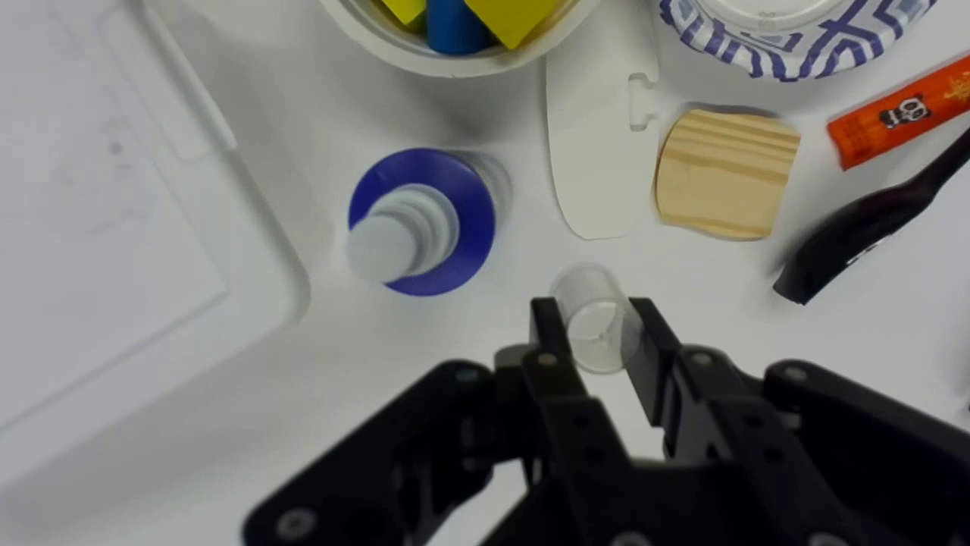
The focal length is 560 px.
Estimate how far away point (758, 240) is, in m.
0.319
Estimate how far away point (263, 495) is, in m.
0.379
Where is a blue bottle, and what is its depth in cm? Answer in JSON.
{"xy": [474, 227], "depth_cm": 19.0}
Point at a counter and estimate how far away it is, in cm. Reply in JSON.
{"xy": [401, 342], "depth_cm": 34.8}
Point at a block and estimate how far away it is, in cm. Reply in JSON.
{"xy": [724, 174], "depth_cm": 30.7}
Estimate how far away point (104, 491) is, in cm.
38.9
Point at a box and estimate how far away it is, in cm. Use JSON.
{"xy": [129, 205], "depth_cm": 21.6}
